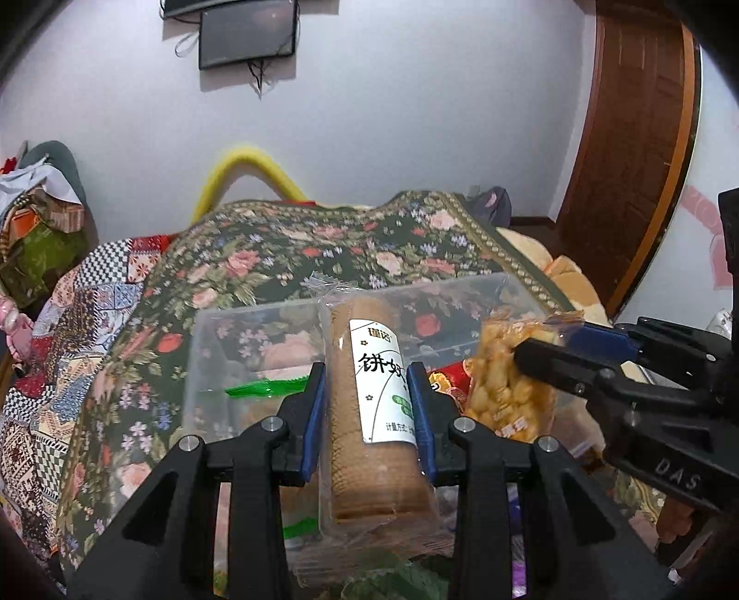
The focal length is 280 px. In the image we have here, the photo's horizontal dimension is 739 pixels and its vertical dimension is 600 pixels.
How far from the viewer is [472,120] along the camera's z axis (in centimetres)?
123.0

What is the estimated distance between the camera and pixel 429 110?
1.150 m

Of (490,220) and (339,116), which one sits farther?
(490,220)

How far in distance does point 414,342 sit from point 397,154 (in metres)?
1.273

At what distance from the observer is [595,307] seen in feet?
1.042

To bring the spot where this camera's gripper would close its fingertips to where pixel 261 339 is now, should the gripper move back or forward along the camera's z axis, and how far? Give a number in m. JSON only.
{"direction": "forward", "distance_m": 0.058}

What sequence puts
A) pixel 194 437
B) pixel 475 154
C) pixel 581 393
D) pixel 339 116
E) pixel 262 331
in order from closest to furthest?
pixel 194 437, pixel 581 393, pixel 262 331, pixel 339 116, pixel 475 154

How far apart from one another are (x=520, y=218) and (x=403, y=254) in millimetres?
1838

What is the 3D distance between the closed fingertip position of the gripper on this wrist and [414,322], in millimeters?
117

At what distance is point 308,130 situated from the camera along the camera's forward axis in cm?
107.5

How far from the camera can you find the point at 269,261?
1.053 ft

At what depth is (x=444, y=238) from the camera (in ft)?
1.475

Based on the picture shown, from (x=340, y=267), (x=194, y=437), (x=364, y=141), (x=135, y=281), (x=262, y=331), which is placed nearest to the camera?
(x=194, y=437)

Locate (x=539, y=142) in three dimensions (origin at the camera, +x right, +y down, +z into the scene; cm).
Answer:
(111.1, -102.2, 140.8)

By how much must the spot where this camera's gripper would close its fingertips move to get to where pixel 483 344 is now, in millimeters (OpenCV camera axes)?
(60, -10, 8)

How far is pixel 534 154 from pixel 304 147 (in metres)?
1.447

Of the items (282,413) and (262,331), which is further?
(262,331)

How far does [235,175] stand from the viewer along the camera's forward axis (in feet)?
3.573

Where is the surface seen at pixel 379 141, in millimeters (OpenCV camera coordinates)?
(45, -748, 1203)

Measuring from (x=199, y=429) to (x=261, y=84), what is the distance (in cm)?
126.4

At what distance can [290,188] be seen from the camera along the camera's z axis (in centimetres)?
121.9

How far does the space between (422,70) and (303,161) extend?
72.6 cm

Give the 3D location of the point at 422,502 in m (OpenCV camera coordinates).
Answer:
(0.015, 0.060, 0.066)

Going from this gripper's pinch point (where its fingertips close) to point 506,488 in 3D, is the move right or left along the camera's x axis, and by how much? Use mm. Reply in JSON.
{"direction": "right", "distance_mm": 32}

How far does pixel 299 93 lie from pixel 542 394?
1.295 metres

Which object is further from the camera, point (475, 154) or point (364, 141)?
point (475, 154)

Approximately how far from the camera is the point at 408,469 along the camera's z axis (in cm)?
7.2
